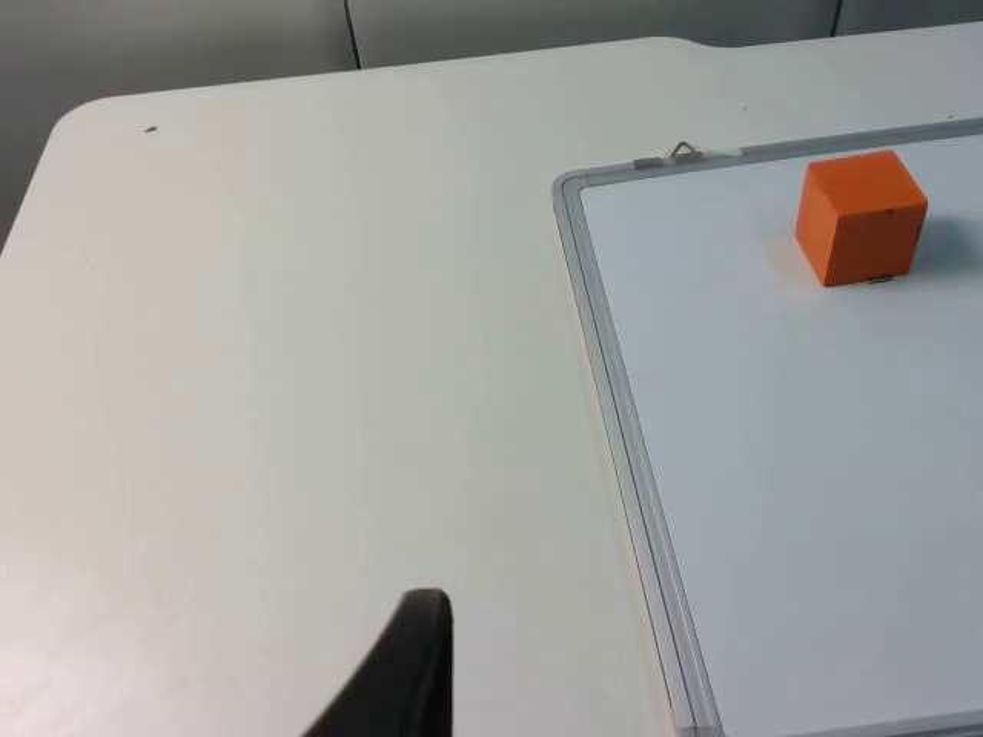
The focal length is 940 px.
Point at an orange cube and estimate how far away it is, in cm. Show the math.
Location: (862, 211)
Endpoints: (798, 228), (927, 207)
Apparent size = sqrt((927 - 798)^2 + (228 - 207)^2) = 131 px
Real size ≈ 7.1 cm
Depth = focal length * real size / apparent size = 940 * 7.1 / 131 = 50.9 cm
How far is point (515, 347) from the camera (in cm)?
53.0
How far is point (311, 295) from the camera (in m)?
0.574
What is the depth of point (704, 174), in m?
0.615
